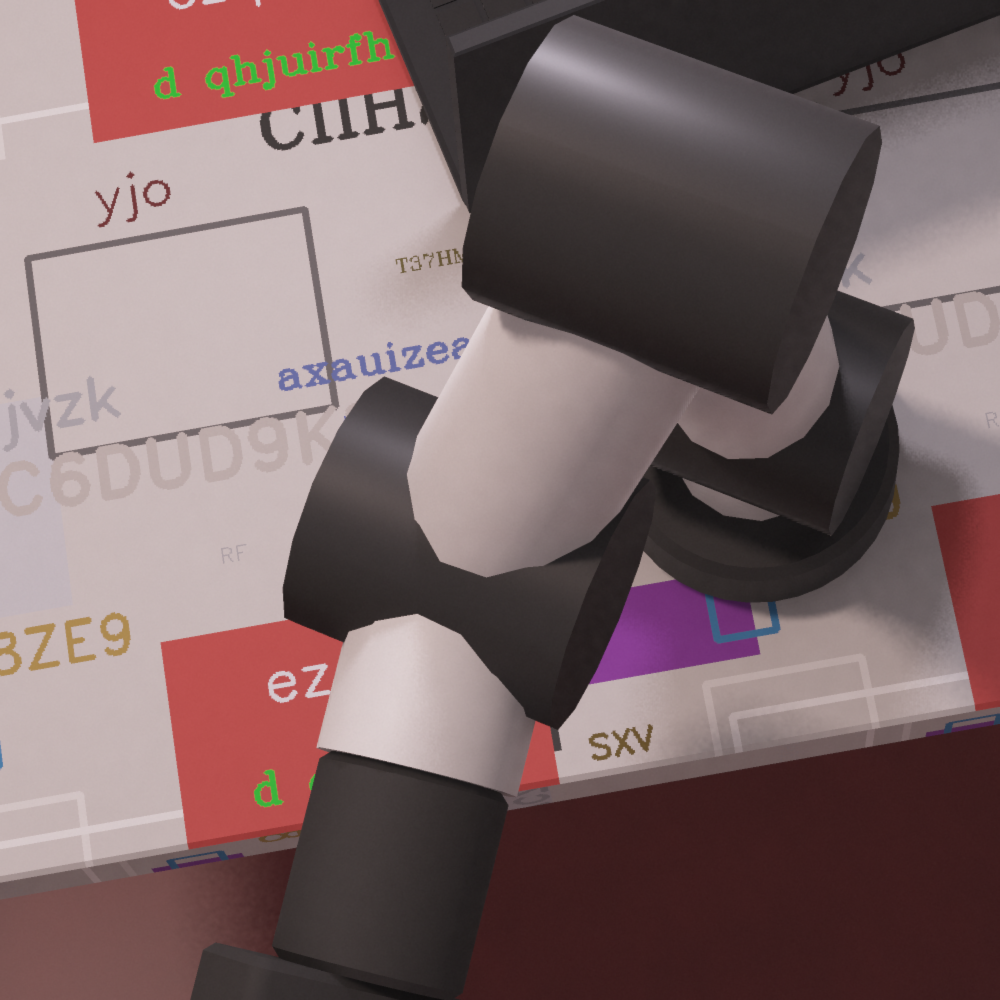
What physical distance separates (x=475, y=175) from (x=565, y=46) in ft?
1.266

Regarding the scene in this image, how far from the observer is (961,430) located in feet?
4.163

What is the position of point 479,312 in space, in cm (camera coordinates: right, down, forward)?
(-0.8, -7.4, 129.9)

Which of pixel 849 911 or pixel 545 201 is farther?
pixel 849 911

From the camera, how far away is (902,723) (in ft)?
4.050

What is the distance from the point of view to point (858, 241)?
129.8cm

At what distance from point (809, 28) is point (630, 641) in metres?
0.243

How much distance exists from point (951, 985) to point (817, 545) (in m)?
0.782

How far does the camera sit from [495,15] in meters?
1.327

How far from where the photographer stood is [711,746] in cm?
123.5

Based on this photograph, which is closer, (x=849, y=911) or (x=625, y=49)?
(x=625, y=49)

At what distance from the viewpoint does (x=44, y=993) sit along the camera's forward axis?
77.77 inches

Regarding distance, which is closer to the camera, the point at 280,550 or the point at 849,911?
the point at 280,550

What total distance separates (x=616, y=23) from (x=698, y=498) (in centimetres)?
18.7

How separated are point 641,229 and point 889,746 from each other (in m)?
1.171

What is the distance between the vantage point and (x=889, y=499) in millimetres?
1236

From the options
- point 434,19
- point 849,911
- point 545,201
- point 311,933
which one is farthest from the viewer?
point 849,911

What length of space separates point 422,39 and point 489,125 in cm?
13.0

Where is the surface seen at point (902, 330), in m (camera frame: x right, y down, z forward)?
(0.141, -0.059, 1.147)

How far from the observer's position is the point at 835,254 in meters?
0.893

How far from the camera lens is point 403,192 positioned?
131.8 centimetres

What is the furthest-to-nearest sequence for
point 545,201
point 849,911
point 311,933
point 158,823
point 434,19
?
1. point 849,911
2. point 434,19
3. point 158,823
4. point 311,933
5. point 545,201

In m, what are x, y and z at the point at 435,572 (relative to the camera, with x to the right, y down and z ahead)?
(-0.019, 0.022, 0.976)
